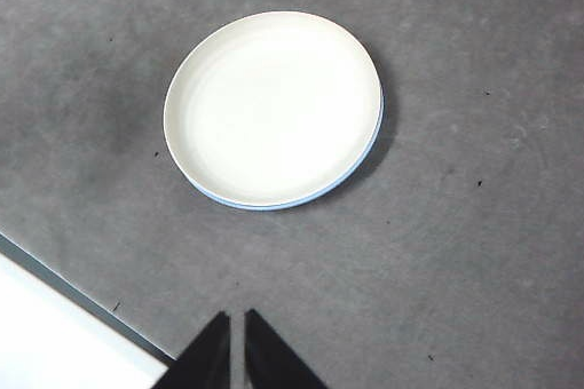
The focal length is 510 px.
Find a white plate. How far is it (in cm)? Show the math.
Location: (275, 102)
Edge pixels: (174, 159), (371, 61)
Size in pixels = sqrt((371 - 174)^2 + (159 - 61)^2) = 220 px
Actual size ≈ 20.0 cm
Depth = focal length * actual size / size in pixels = 510 * 20.0 / 220 = 46.4 cm
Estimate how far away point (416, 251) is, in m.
0.412
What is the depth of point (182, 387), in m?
0.086
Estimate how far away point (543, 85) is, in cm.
44.1
